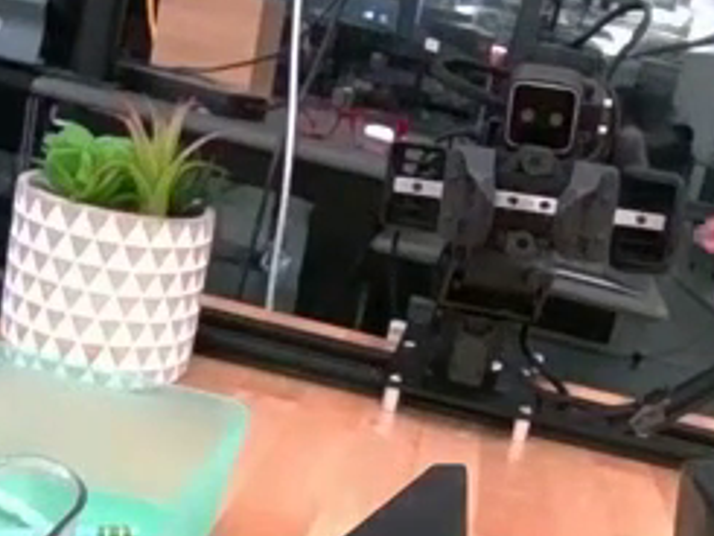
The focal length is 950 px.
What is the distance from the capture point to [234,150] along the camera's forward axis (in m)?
1.158

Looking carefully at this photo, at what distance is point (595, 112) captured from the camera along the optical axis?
23.99 inches

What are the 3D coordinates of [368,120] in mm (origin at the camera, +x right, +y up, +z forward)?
(22, 207, 1376)

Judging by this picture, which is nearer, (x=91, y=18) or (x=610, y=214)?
(x=610, y=214)

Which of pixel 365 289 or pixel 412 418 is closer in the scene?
pixel 412 418

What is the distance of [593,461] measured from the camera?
0.723 meters

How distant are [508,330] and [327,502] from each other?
0.857 feet

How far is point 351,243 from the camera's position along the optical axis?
116.9 centimetres

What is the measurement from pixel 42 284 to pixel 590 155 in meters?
0.371

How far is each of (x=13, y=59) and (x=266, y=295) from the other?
116.4 cm

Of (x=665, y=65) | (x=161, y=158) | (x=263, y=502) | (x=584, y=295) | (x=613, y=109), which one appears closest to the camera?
(x=263, y=502)

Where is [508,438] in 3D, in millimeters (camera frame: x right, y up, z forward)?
(122, -136, 739)

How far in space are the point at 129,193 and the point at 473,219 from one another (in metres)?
0.244

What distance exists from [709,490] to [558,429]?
0.686m

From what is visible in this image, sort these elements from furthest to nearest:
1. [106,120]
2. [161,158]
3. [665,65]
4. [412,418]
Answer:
1. [665,65]
2. [106,120]
3. [412,418]
4. [161,158]

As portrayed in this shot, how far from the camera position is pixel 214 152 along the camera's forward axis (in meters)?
1.162

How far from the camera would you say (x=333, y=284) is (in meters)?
1.185

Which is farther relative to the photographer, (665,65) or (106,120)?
(665,65)

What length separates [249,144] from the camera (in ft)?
3.795

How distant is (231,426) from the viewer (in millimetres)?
491

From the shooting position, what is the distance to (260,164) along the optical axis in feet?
3.796

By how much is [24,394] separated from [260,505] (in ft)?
0.465

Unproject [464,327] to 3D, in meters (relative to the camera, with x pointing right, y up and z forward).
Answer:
(0.090, -0.049, 0.768)
